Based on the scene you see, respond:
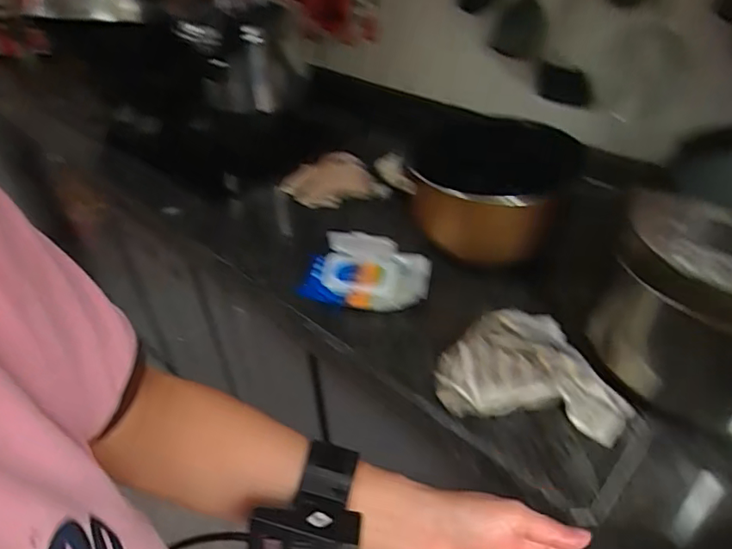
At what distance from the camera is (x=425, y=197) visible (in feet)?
2.987

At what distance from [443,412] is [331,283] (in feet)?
0.799

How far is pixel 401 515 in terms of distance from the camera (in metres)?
0.356

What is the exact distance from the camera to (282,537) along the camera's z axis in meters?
0.318

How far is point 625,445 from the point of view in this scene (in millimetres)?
557

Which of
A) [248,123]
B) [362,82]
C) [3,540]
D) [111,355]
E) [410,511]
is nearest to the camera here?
[3,540]

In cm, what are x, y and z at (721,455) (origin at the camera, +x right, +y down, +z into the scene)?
(35.7, 18.2, 53.5)

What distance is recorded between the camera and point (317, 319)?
2.406 ft

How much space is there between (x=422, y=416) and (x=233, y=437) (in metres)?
0.300

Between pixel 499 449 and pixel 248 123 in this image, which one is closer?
pixel 499 449

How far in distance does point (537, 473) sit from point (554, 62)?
859mm

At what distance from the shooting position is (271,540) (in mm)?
319

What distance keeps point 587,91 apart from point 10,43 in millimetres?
1664

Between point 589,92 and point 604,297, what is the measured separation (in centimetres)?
43.2

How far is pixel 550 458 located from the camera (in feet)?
1.786

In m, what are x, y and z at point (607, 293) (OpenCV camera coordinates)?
(0.310, 0.025, 0.683)

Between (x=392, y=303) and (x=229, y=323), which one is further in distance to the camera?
(x=229, y=323)

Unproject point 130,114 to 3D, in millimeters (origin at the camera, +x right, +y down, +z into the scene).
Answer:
(-561, -381, 1267)

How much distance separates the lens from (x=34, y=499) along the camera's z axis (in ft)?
0.579

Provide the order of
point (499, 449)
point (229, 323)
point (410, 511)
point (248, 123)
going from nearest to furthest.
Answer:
point (410, 511) → point (499, 449) → point (229, 323) → point (248, 123)

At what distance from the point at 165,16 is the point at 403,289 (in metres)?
0.896

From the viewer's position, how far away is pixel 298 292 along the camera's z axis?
2.482 feet

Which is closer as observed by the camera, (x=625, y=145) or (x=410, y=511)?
(x=410, y=511)
